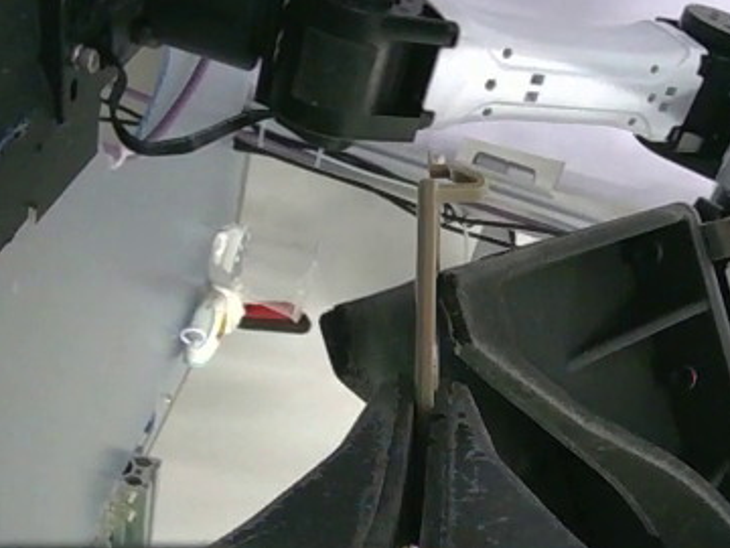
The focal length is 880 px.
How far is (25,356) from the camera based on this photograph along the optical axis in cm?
46.7

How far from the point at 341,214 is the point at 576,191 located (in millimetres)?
306

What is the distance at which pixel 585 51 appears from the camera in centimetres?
47.6

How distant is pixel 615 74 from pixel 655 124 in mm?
55

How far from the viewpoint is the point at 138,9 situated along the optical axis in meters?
0.440

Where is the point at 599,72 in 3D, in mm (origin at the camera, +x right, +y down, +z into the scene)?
(131, -113, 479)

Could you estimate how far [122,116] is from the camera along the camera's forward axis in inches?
19.81

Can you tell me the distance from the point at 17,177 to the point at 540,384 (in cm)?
29.8

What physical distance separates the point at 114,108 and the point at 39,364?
0.473 feet

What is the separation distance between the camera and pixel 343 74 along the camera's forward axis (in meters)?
0.415

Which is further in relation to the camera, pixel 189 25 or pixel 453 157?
pixel 453 157

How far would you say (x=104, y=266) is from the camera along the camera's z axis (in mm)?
556

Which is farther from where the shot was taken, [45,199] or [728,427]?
[45,199]

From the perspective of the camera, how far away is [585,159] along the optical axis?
83.4 cm

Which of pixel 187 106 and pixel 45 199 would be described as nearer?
pixel 45 199

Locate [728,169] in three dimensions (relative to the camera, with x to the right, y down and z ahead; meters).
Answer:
(0.151, -0.043, 0.348)

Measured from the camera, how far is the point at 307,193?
102.9 centimetres

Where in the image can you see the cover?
(424,268)
